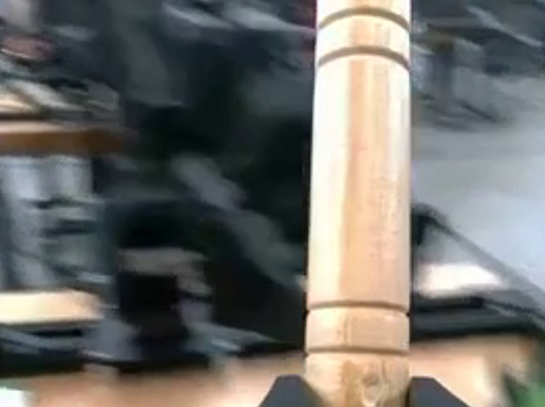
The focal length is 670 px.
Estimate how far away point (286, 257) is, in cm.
32.4
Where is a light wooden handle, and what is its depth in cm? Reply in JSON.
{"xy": [358, 266], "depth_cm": 10.1}
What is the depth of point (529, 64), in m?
5.02
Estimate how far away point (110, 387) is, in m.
0.57
